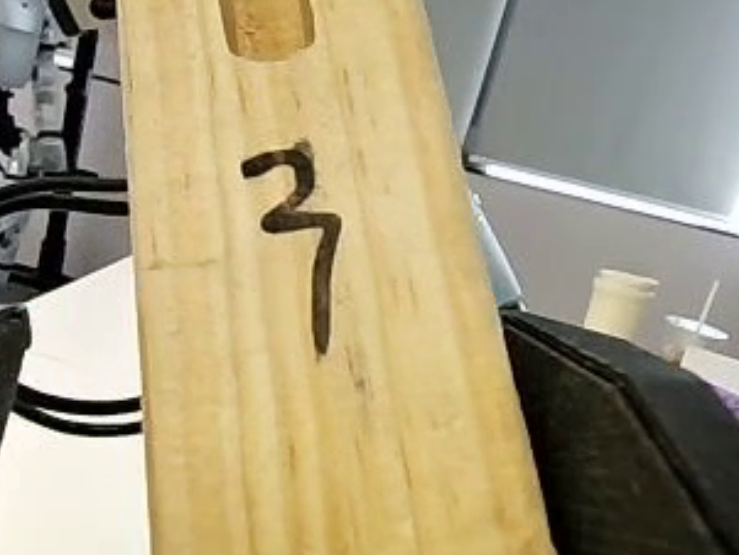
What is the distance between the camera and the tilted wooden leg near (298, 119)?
0.086 m
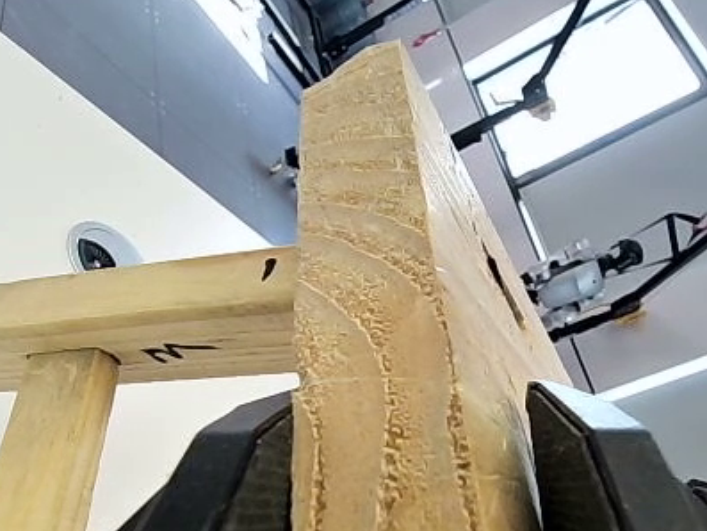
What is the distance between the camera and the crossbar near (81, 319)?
0.149 m
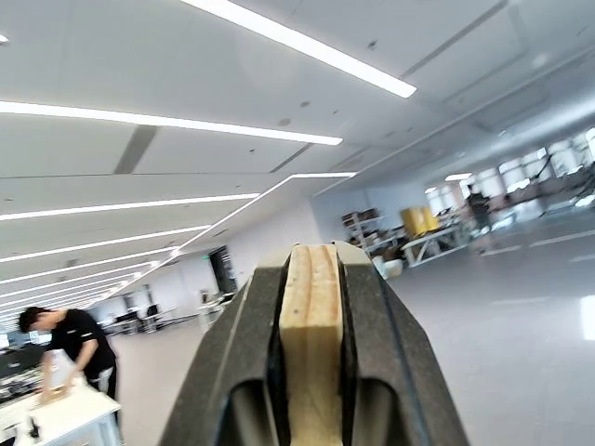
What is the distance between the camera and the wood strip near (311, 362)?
0.061 m
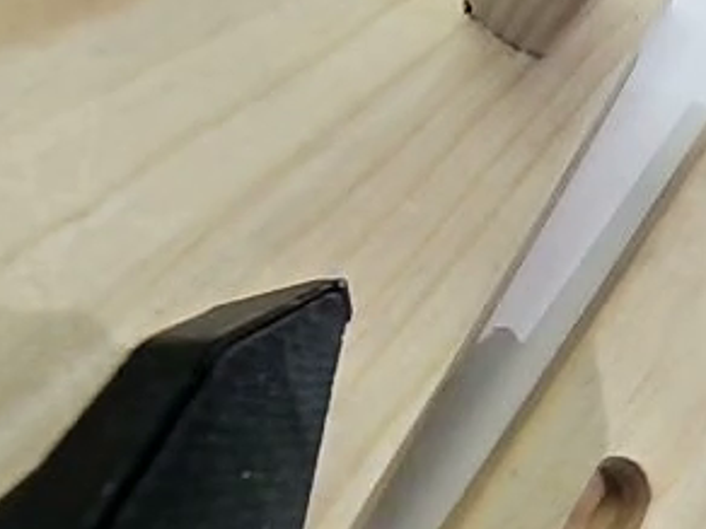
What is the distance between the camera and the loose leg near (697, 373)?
0.123 m
